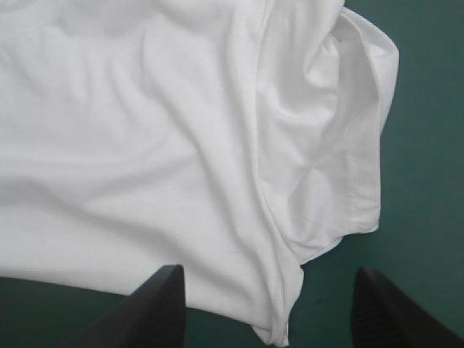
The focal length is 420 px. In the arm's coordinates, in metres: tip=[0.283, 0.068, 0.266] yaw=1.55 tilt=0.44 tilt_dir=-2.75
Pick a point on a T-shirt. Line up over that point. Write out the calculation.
T-shirt: pixel (199, 134)
Where the gripper would land: (311, 243)
Offset right in the picture ≈ -0.084 m
Offset up in the picture ≈ 0.076 m
Picture right, in the arm's axes = (cos(yaw), sin(yaw)) = (cos(1.55), sin(1.55)) = (0.021, 1.000)
Picture up, in the arm's axes = (-sin(yaw), cos(yaw)) = (-1.000, 0.021)
Move = offset right · picture right + offset up · picture up = -0.084 · (0.021, 1.000) + 0.076 · (-1.000, 0.021) = (-0.078, -0.082) m
Target = tip + move = (0.283, 0.068) + (-0.078, -0.082) = (0.205, -0.014) m
Length of the move = √((-0.078)² + (-0.082)²) = 0.113 m
Lined up before moving (within 0.02 m)? 0.113 ≥ 0.02, so no
